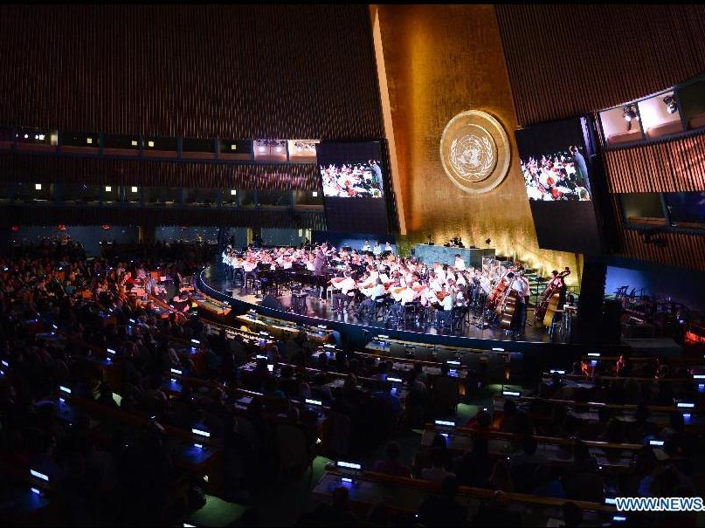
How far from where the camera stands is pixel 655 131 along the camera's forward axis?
13.2m

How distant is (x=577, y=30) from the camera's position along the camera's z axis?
1370 cm

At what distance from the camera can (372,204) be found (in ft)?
78.9

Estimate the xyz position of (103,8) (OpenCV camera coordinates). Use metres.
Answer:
(-8.98, -9.24, 22.51)

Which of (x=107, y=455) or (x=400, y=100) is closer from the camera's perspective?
(x=107, y=455)

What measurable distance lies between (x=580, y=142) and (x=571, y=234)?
2627mm

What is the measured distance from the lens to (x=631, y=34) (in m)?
12.2

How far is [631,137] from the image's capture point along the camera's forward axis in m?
13.9

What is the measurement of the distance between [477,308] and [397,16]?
12.2 m

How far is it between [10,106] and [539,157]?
18266 millimetres

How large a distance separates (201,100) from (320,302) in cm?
1136

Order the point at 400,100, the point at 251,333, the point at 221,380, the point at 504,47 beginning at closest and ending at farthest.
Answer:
1. the point at 221,380
2. the point at 251,333
3. the point at 504,47
4. the point at 400,100

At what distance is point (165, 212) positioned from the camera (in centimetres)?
2768

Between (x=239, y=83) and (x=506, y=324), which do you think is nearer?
(x=506, y=324)

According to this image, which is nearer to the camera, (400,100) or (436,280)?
(436,280)

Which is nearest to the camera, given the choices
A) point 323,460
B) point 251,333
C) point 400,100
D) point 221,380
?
point 323,460

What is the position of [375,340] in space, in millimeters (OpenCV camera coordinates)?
(483, 1634, 13241)

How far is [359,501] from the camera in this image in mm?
5566

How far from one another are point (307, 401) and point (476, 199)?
47.6 feet

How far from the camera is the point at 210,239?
3260cm

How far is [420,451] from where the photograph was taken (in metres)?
6.59

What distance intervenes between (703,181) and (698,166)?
0.32m

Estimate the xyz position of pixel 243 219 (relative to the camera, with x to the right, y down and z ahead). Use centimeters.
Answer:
(-495, -202, 2829)
